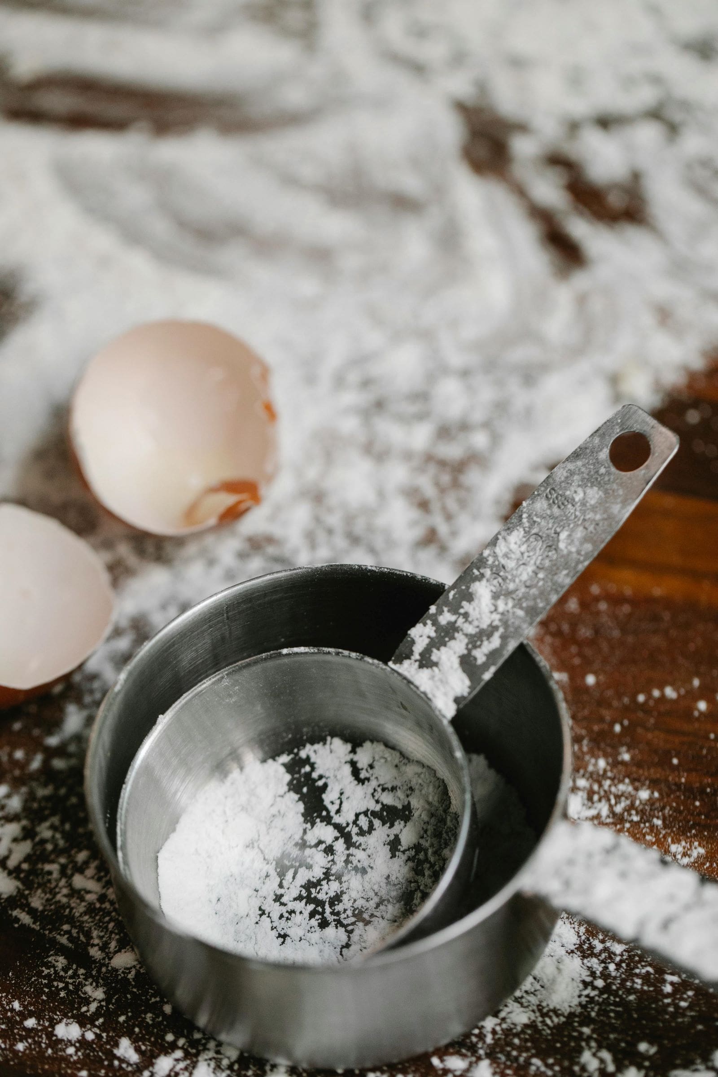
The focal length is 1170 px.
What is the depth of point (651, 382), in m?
0.27
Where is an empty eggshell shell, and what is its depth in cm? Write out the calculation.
Location: (176, 426)
Edges: (156, 323), (193, 530)
Size in the image = sqrt((193 - 156)^2 + (530 - 323)^2) = 210 px
True size ≈ 4.6 cm
Depth = focal length * true size / size in the image = 1170 * 4.6 / 210 = 25.6 cm
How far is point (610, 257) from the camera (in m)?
0.30
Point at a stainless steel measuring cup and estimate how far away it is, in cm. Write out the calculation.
Location: (420, 659)
Edges: (127, 870), (674, 448)
Size in the image = sqrt((674 - 127)^2 + (870 - 448)^2) = 691 px
True size ≈ 11.3 cm
Depth = focal length * true size / size in the image = 1170 * 11.3 / 691 = 19.1 cm
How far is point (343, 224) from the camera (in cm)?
31.4
